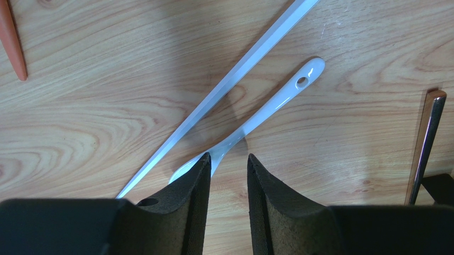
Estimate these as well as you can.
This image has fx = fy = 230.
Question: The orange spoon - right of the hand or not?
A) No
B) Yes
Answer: A) No

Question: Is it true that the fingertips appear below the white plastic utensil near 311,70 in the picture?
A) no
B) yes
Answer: B) yes

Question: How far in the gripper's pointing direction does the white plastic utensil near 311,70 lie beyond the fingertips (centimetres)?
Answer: 1.6 cm

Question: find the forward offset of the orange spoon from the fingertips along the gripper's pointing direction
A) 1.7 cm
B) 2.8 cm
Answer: A) 1.7 cm

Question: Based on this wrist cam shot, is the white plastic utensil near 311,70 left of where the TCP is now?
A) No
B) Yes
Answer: A) No

